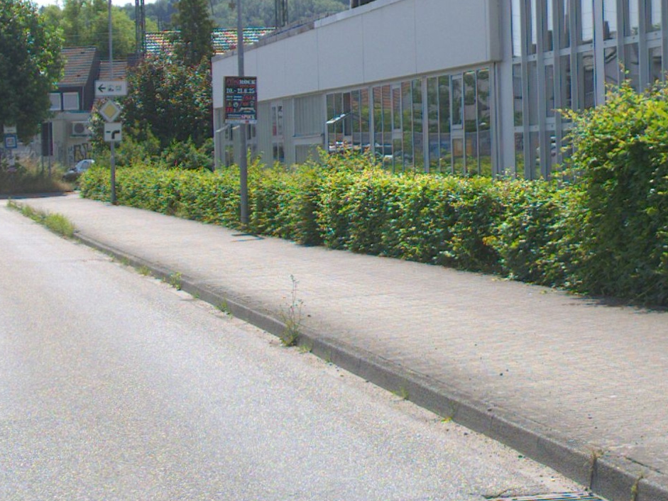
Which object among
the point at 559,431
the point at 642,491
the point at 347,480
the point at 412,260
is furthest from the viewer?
the point at 412,260

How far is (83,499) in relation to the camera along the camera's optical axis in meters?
10.8

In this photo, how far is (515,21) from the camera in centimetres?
3753

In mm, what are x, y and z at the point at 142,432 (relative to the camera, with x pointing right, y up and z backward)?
(-1070, -1008, -13614)

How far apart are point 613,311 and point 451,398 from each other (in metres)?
5.62

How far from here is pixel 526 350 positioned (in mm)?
16910

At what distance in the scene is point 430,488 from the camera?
11.4 m

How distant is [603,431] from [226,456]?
195 cm

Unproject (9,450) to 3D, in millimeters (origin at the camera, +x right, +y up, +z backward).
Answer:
(-1703, -1047, -12817)

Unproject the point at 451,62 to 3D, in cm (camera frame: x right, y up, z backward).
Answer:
(204, 325, -4207)

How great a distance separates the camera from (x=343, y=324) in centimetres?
2041

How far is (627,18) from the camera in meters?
31.9

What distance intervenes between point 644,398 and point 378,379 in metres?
3.58

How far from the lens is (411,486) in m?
11.4

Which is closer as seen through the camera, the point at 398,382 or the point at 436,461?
the point at 436,461

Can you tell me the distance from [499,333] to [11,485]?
25.5 ft

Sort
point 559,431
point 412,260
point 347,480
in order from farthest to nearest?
point 412,260 → point 559,431 → point 347,480

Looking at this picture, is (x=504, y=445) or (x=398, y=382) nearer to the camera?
(x=504, y=445)

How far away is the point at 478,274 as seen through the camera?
25.9m

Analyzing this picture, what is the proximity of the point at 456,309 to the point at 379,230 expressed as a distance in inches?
484

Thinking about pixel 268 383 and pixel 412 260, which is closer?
pixel 268 383

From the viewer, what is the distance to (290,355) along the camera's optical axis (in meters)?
19.2

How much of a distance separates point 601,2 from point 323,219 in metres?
6.14
